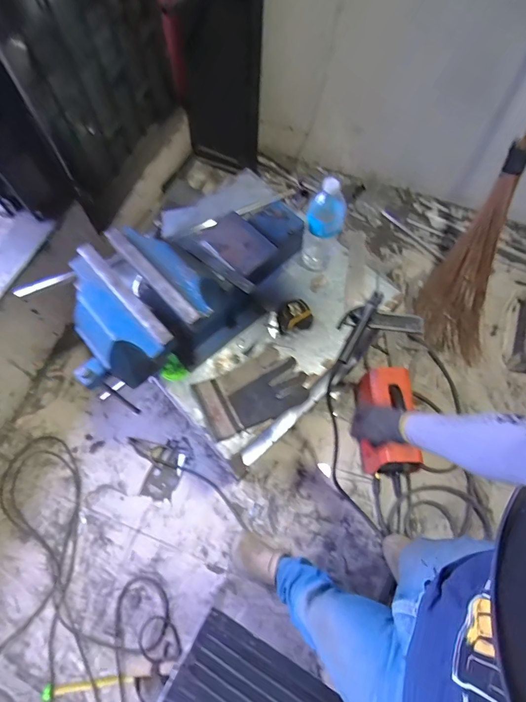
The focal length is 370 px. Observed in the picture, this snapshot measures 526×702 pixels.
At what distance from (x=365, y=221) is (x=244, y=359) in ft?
3.865

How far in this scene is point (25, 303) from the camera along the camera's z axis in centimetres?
121.4

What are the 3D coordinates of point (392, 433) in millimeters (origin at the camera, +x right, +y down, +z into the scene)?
(232, 147, 665)

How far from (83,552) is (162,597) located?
0.957ft

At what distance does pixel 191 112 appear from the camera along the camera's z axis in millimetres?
1703

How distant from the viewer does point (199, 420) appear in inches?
32.44

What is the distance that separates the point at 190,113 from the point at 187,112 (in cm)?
1.5

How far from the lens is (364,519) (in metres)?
1.228

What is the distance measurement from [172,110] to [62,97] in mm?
631

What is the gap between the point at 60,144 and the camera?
1208 mm

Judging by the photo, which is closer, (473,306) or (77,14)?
(77,14)

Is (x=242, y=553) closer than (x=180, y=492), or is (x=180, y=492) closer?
(x=242, y=553)

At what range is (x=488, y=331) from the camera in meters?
1.492

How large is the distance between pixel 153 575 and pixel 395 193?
1.866 m

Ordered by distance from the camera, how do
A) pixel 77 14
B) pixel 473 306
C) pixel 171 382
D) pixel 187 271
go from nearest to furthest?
pixel 187 271, pixel 171 382, pixel 77 14, pixel 473 306

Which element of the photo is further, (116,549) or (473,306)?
(473,306)

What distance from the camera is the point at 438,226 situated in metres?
1.731

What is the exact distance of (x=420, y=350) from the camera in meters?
1.438

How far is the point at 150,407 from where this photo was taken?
4.463 ft

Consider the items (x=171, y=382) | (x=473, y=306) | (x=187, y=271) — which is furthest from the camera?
(x=473, y=306)

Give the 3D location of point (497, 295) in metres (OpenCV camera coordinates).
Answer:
(0.966, -0.229, 1.532)

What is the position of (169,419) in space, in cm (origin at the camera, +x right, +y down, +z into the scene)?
(-33.9, 24.9, 134.6)

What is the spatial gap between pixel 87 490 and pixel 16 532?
0.777ft
